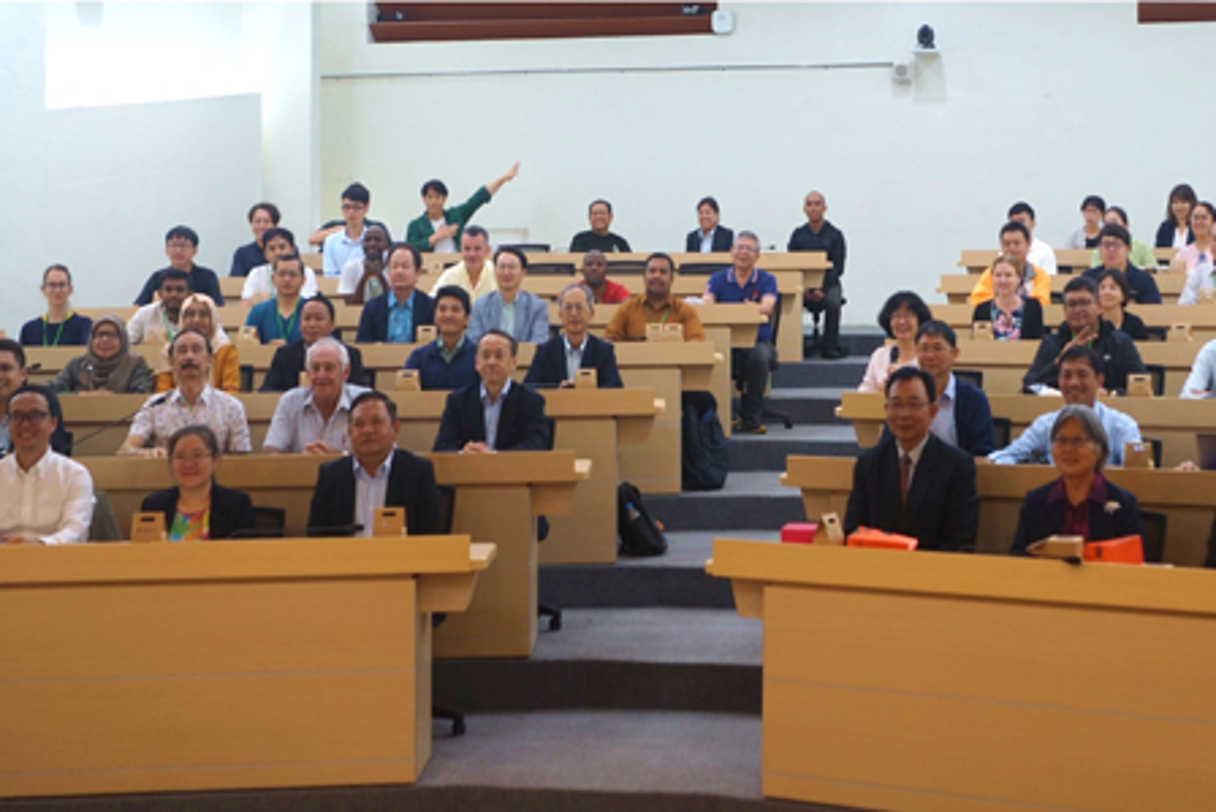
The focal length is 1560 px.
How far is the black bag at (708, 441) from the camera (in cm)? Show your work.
Opposite edges: (705, 391), (705, 491)
Physical span ≈ 36.1 cm
Apparent span = 491 - 391 = 100 px
Depth = focal length · physical span / apparent span = 1560 · 36.1 / 100 = 563.2 cm
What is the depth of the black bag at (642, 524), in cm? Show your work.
Opposite edges: (628, 482), (631, 558)
Physical span ≈ 24.0 cm
Apparent span = √((631 - 628)² + (558 - 482)²) = 76 px
Depth = focal length · physical span / apparent span = 1560 · 24.0 / 76 = 492.6 cm
